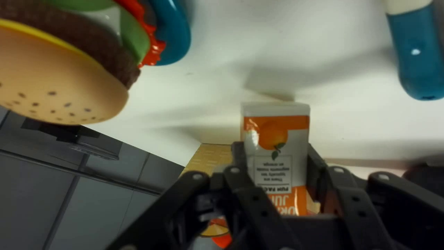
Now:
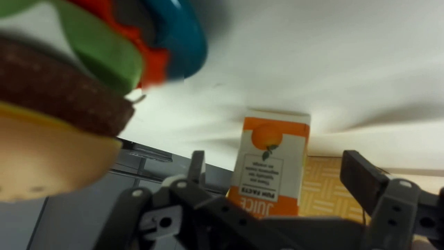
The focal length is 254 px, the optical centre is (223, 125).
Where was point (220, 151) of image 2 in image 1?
[177, 140]
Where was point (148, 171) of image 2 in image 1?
[90, 168]
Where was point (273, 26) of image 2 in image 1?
[232, 38]
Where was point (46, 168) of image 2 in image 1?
[97, 97]
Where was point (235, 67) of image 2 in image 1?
[205, 61]
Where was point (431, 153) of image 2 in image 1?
[331, 143]
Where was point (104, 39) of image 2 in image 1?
[136, 29]
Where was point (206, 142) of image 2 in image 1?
[166, 130]
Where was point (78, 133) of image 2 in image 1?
[116, 81]
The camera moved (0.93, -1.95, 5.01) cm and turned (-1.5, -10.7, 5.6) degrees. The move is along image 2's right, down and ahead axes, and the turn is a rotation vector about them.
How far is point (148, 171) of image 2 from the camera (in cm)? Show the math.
Match in image 1: (90, 168)
Lens distortion: small
Corrected for the turn = (90, 168) rotated by (1.5, 10.7, -5.6) degrees = (150, 168)
Parallax in y = 168 - 171 = -3 px, too small to triangulate
Estimated depth ≈ 247.7 cm
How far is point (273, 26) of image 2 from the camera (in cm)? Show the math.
Match in image 1: (232, 38)
Lens distortion: small
Corrected for the turn = (232, 38) rotated by (1.5, 10.7, -5.6) degrees = (271, 26)
Parallax in x = 271 - 273 = -2 px, too small to triangulate
Estimated depth ≈ 7.9 cm
